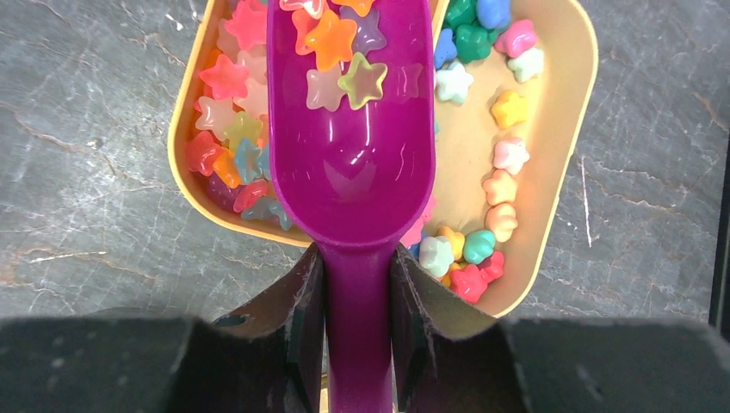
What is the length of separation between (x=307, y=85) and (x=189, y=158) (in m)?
0.07

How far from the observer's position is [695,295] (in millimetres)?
315

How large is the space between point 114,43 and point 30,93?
1.79 inches

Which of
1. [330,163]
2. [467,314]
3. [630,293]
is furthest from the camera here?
[630,293]

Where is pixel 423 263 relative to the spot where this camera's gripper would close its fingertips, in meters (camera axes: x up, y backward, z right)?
(-0.015, -0.063, 0.036)

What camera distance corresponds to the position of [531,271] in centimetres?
21.4

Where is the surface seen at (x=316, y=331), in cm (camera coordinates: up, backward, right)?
(-3.2, -9.6, -1.2)

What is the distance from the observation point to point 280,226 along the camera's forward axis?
0.608ft

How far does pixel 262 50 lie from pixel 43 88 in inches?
4.23

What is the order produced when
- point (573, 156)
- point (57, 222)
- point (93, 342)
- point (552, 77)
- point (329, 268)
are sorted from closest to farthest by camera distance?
point (93, 342) → point (329, 268) → point (57, 222) → point (552, 77) → point (573, 156)

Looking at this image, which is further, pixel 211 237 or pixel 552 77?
pixel 552 77

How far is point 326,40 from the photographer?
143 mm

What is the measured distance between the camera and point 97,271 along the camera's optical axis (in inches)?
7.59

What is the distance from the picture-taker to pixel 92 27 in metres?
0.18

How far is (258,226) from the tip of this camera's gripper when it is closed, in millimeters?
56

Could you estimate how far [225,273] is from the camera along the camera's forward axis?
21.0cm

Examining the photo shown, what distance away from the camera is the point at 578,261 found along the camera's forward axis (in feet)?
0.91

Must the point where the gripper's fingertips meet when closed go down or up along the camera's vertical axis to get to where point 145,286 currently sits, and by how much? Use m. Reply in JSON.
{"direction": "down", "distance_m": 0.026}

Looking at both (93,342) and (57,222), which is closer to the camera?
(93,342)

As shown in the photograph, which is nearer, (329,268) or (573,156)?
(329,268)

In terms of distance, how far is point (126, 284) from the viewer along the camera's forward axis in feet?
0.65

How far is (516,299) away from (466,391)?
18.1 cm

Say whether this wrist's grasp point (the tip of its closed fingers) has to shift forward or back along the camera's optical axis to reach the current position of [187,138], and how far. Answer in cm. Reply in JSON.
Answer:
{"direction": "forward", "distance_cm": 2.1}

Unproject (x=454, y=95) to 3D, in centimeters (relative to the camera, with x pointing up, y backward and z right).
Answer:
(6.6, -21.9, 5.4)

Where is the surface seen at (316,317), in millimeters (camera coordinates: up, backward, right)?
(-28, -96, -12)

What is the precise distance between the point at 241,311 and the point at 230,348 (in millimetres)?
41

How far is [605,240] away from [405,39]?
0.24 metres
